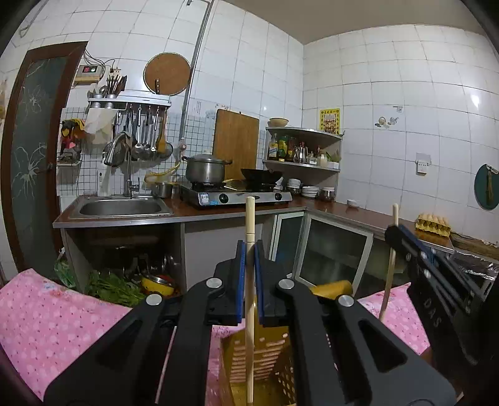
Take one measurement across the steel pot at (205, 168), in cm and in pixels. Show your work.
True size ≈ 17.4 cm
Edge pixels: (205, 183), (207, 154)
Apparent size = √((207 - 205)² + (183 - 154)²) = 29 px
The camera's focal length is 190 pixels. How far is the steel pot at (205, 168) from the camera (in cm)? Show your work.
Distance = focal length · true size / apparent size = 190 · 17.4 / 29 = 114.0 cm
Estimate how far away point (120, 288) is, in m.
0.795
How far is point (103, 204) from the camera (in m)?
0.832
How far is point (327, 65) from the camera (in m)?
1.683
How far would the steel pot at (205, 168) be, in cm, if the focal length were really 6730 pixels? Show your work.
Distance = focal length · true size / apparent size = 6730 · 17.4 / 29 = 4038.0 cm
